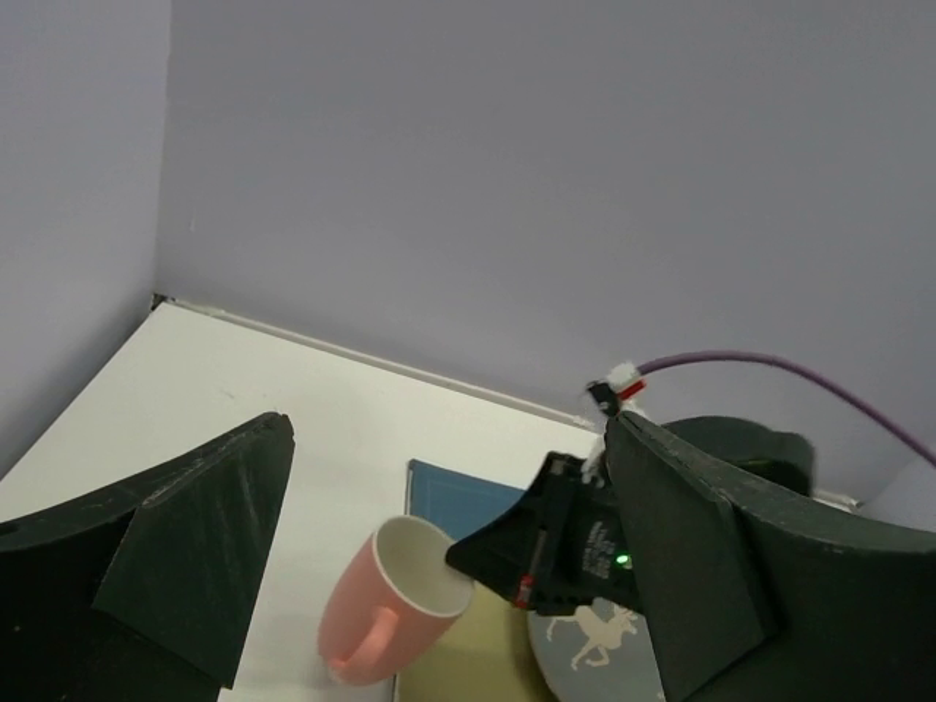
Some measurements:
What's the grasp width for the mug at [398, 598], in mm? 75 millimeters
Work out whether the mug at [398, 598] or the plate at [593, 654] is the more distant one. the plate
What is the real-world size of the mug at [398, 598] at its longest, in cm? 11.6 centimeters
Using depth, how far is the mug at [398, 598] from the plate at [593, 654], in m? 0.278 meters
